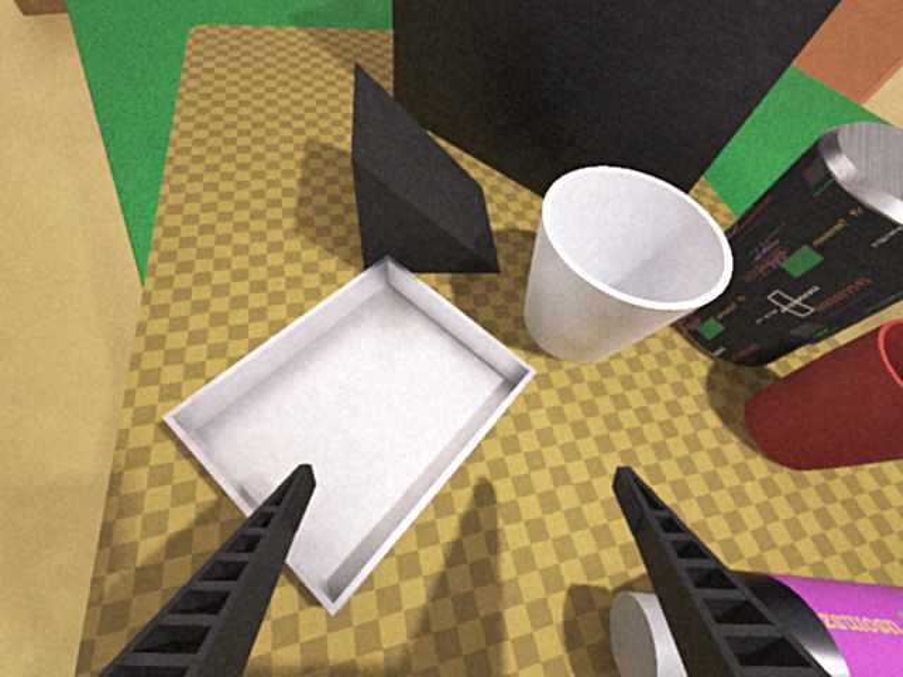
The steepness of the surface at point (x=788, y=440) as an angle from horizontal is 85 deg.
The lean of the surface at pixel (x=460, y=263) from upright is 0 deg.
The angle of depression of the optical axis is 59 deg.
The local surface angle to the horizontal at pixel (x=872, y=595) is 57 deg.
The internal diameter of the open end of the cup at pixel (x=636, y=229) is 0.080 metres.
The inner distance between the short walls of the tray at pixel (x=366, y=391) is 0.122 metres.
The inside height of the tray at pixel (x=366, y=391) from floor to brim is 0.020 metres.
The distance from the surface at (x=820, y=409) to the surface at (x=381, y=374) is 0.203 metres.
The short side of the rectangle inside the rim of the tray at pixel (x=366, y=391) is 0.097 metres.
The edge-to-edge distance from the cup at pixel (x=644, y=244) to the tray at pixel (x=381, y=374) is 0.024 metres.
